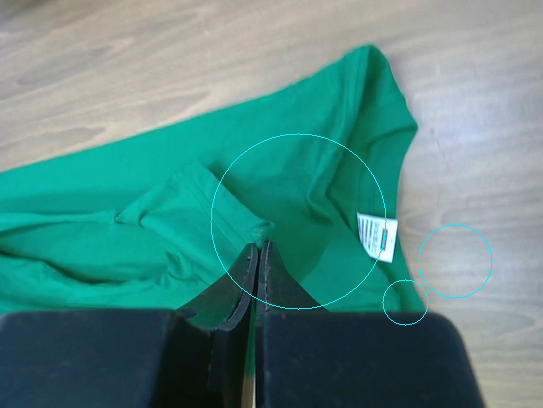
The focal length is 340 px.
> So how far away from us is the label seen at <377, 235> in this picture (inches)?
10
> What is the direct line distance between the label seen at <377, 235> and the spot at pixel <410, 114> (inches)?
4
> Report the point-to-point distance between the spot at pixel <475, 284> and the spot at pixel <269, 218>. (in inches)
6
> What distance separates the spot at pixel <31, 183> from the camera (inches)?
16
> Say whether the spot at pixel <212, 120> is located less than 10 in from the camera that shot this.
Nope
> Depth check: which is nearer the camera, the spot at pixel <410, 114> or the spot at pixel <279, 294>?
spot at pixel <279, 294>
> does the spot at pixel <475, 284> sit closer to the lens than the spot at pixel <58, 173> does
Yep
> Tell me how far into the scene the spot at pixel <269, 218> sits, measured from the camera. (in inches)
11
